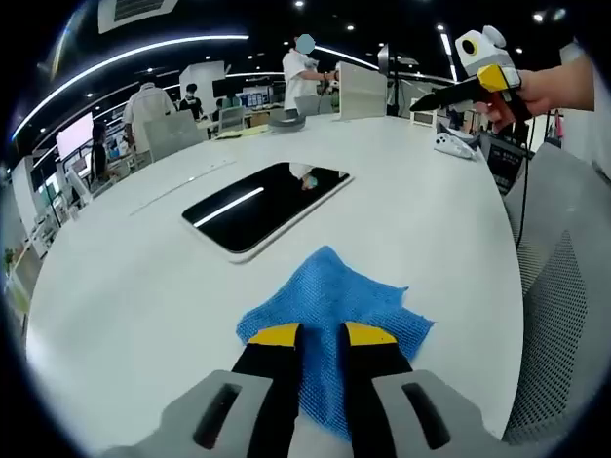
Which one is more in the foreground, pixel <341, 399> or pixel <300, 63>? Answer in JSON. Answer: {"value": "pixel <341, 399>"}
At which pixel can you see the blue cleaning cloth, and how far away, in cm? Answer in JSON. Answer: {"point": [334, 307], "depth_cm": 12}
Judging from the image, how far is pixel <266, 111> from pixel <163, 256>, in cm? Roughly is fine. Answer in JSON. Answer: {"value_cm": 492}
